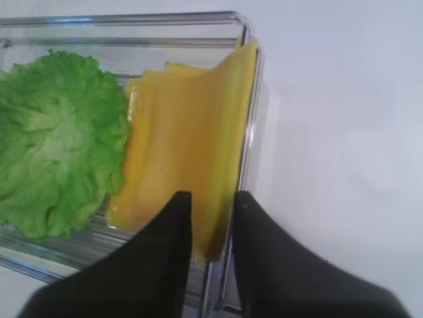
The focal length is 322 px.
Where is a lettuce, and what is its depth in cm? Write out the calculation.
Position in the image: (59, 138)
Endpoints: (64, 51), (64, 237)
Size in the image = 237 - 51 = 186 px
Physical size ≈ 12.0 cm
Depth = focal length × physical size / size in the image = 322 × 12.0 / 186 = 20.8 cm
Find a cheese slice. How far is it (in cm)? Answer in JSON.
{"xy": [191, 145], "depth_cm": 16.5}
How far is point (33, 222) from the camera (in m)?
0.203
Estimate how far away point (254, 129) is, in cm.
20.1
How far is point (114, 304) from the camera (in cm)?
5.0
